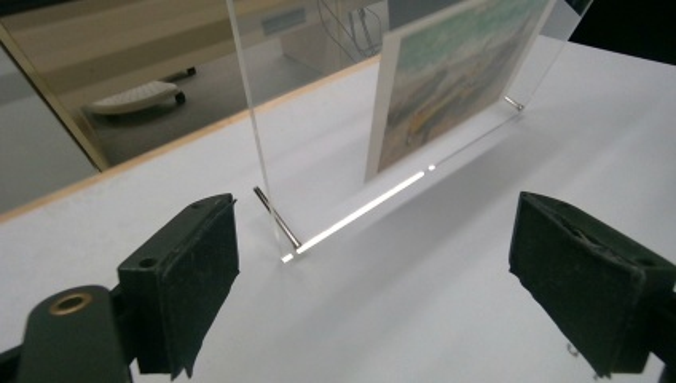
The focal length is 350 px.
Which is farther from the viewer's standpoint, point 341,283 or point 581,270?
point 341,283

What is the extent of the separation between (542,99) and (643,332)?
437 millimetres

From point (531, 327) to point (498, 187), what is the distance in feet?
0.45

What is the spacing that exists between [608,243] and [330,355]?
19.8cm

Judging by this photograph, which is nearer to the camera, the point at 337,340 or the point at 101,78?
the point at 337,340

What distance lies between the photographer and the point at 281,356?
0.763 ft

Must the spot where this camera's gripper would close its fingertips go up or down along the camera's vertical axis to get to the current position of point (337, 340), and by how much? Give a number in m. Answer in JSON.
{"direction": "down", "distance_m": 0.095}

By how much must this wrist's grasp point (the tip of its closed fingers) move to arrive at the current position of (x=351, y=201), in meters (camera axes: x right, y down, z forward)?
(0.002, 0.002, 0.201)

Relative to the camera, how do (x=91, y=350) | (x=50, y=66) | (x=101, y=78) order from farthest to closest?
1. (x=101, y=78)
2. (x=50, y=66)
3. (x=91, y=350)

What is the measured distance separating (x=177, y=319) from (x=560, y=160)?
0.38m

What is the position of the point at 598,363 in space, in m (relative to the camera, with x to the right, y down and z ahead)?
(0.053, 0.035, 0.070)

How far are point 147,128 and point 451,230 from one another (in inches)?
67.26

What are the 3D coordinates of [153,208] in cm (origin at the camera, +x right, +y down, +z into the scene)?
(-18.7, 1.7, 34.9)

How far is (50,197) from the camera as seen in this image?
15.40 inches

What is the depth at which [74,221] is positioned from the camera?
1.133ft

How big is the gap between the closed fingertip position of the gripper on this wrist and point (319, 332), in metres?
0.16

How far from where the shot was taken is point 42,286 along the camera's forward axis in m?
0.29

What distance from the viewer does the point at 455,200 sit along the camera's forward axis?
320 mm

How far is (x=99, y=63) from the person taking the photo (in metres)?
1.15

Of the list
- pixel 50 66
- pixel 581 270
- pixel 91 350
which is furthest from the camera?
pixel 50 66

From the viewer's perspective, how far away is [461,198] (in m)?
0.32

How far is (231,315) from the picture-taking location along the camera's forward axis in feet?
0.85

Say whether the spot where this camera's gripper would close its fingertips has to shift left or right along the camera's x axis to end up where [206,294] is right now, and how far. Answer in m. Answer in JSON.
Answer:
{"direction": "left", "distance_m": 0.040}

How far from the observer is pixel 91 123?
5.632ft

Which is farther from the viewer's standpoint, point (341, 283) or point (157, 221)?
point (157, 221)

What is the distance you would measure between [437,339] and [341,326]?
0.214 ft

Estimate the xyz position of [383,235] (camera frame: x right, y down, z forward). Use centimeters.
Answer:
(3.9, 3.7, 29.8)
